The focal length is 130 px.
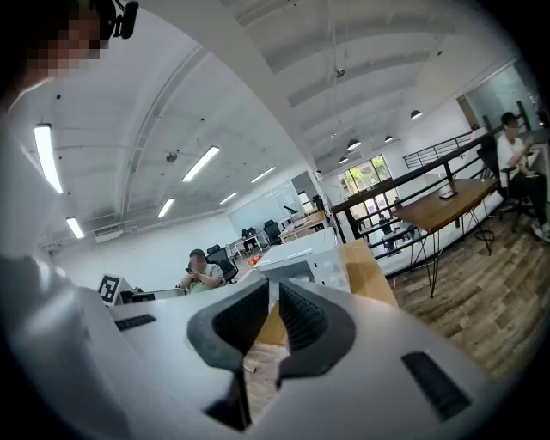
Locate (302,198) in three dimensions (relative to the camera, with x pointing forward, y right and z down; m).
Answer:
(5.408, 1.176, -0.847)

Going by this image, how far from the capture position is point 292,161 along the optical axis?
5245 millimetres

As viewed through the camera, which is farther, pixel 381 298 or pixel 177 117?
pixel 177 117

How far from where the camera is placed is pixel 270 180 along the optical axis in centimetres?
567.9

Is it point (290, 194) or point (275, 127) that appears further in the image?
point (290, 194)

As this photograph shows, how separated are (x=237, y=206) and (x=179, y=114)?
4648 mm

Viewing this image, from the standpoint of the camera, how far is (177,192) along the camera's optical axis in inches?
158.49

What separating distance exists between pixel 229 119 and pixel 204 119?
21.70 inches

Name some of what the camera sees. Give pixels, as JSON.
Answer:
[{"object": "dark table", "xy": [443, 206]}]

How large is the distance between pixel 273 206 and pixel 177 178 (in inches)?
150.41

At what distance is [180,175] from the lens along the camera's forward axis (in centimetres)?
338.3

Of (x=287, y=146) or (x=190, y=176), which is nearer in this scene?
(x=190, y=176)

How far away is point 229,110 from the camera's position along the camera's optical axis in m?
2.177

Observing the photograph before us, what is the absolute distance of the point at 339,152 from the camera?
17.263 feet

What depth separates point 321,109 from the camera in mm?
2875

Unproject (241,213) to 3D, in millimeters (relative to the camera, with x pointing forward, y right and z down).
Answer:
(6058, -1633, -210)

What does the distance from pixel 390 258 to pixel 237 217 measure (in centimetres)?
584.2

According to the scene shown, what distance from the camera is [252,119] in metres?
2.677
